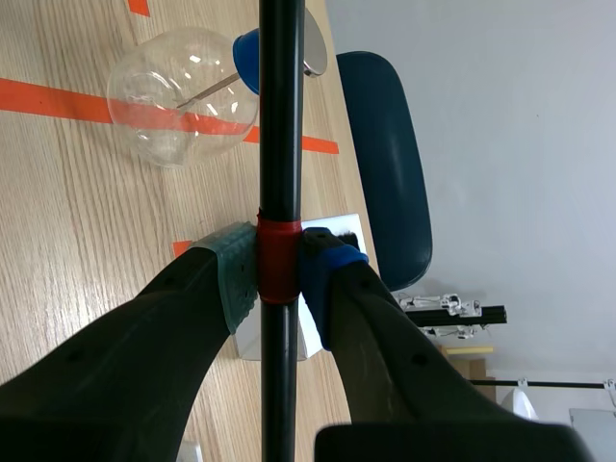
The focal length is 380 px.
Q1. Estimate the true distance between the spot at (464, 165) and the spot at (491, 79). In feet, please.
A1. 1.1

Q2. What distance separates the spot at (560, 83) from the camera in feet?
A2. 4.2

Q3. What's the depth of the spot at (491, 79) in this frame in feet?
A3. 4.4

